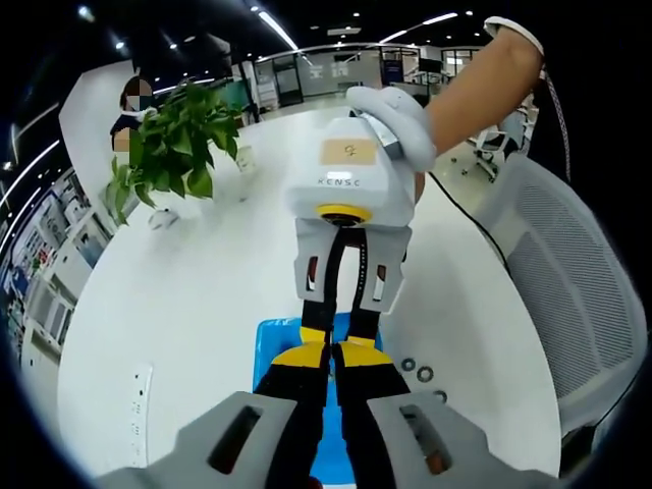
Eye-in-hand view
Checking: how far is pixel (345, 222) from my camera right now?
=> approx. 11.2 centimetres
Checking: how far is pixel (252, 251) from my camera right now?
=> approx. 36.4 centimetres
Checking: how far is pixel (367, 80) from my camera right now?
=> approx. 426.0 centimetres
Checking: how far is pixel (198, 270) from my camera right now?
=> approx. 34.8 centimetres
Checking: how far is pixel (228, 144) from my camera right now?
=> approx. 42.4 centimetres
